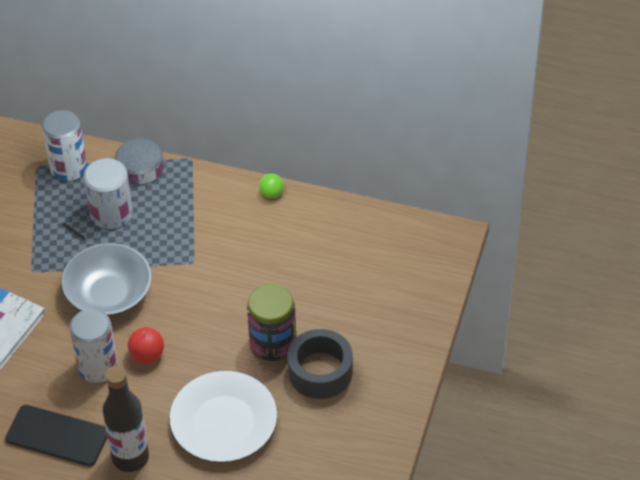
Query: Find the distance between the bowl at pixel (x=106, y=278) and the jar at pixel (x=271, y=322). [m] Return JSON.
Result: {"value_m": 0.35}
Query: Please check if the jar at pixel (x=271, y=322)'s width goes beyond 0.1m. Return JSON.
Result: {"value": false}
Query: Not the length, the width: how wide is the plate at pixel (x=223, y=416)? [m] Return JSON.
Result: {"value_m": 0.17}
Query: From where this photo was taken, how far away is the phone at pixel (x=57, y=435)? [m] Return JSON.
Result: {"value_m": 2.99}
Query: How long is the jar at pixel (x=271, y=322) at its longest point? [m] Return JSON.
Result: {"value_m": 0.13}
